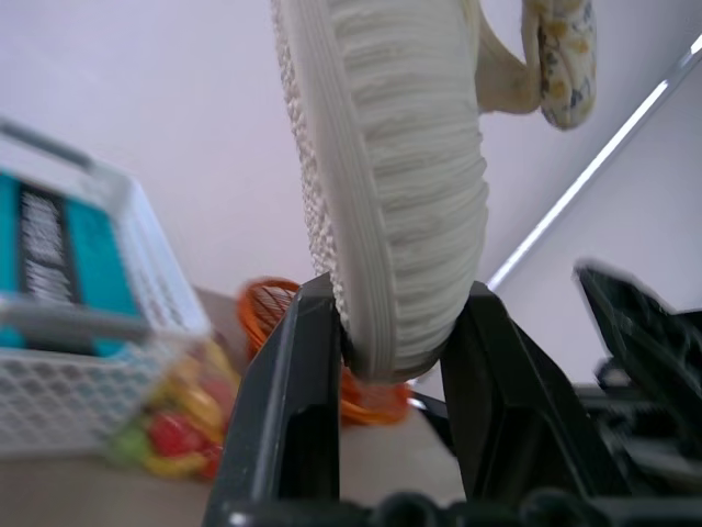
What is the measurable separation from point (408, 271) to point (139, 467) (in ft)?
1.152

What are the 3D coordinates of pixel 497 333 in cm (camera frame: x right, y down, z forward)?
(2.3, 1.1, 6.8)

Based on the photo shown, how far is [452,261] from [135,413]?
33.2 centimetres

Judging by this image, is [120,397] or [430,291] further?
[120,397]

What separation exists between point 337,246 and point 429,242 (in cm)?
1.3

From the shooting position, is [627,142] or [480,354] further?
[627,142]

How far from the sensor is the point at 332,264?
67 millimetres

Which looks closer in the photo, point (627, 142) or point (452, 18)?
point (452, 18)

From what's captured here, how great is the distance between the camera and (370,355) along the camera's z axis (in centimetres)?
7.0

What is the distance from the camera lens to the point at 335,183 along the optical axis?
0.061 metres

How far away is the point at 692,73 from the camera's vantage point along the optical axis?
3.046 feet

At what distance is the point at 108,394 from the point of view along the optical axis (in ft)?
0.894

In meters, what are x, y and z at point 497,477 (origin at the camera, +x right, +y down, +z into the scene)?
(0.022, 0.032, 0.065)

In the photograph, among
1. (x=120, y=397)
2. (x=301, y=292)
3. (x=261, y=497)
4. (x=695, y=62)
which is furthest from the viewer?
(x=695, y=62)

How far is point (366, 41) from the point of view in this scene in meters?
0.059

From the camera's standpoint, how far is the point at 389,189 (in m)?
0.060

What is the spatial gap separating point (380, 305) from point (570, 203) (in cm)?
108.3

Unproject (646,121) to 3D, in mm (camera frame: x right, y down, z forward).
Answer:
(669, -323, 959)

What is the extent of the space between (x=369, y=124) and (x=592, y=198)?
1.105m

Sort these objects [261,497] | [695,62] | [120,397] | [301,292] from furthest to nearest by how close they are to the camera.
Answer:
[695,62], [120,397], [301,292], [261,497]

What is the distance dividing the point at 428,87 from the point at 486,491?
0.203ft

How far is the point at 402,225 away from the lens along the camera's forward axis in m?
0.062

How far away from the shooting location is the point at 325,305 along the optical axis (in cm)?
7.4
